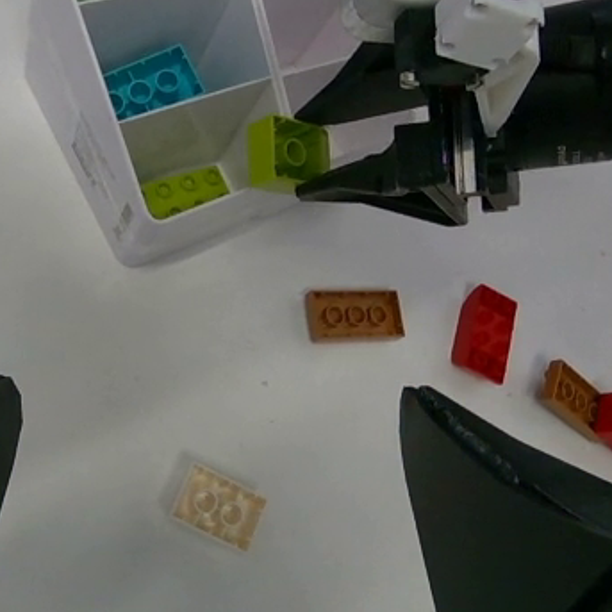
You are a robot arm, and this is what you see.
Input: Looking at the picture, what's the actual width of the tan lego at (x=218, y=505)? (in mm) Use a full sentence.
Output: The real width of the tan lego at (x=218, y=505) is roughly 30 millimeters.
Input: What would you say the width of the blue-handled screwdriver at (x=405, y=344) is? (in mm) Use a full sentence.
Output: The camera can't see the blue-handled screwdriver from here.
